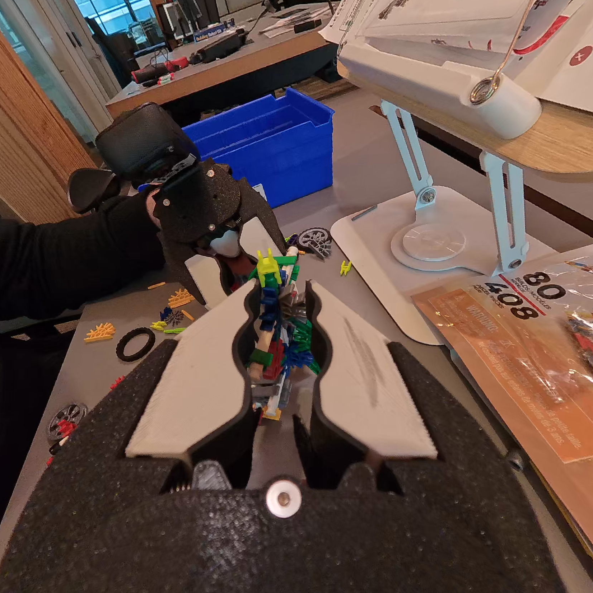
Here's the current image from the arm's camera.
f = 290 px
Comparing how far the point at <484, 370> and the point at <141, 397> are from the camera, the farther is the point at <484, 370>.
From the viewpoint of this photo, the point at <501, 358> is eight inches away.
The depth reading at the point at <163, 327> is thirteen inches.
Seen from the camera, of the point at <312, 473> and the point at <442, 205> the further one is the point at <442, 205>.
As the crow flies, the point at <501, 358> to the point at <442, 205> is nine inches.
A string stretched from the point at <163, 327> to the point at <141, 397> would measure eleven inches.
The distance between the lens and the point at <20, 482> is nine inches.
